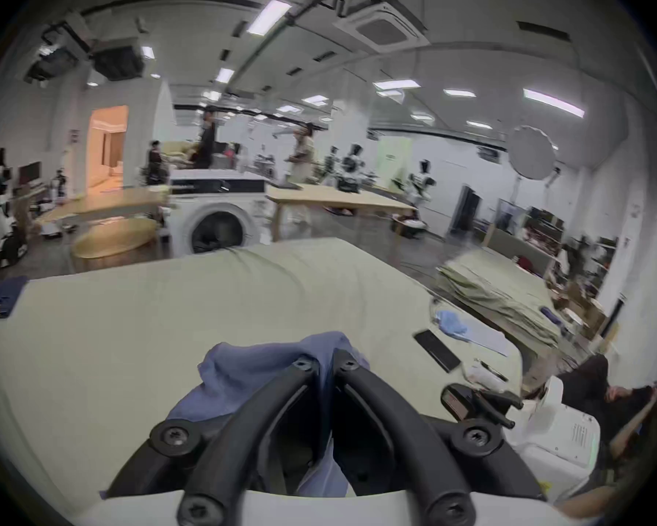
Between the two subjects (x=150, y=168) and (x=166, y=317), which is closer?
(x=166, y=317)

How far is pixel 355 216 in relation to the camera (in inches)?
176.57

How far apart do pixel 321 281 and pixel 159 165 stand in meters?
2.29

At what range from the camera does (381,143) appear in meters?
4.74

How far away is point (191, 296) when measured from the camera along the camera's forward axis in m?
0.52

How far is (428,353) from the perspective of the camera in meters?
0.51

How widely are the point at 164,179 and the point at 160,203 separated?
1350 mm

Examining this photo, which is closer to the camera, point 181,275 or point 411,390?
point 411,390

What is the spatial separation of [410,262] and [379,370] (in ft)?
8.50

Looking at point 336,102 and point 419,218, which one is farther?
point 336,102

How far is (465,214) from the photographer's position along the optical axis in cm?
548.9

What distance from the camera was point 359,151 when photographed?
4.00m

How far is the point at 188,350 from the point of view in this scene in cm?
36.7

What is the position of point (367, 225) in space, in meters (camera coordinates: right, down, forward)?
(0.791, -0.750, 4.130)

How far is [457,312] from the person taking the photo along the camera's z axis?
0.72 meters

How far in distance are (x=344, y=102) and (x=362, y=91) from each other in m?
0.82

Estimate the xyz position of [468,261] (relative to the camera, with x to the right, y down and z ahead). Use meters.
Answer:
(1.333, -0.007, 1.705)

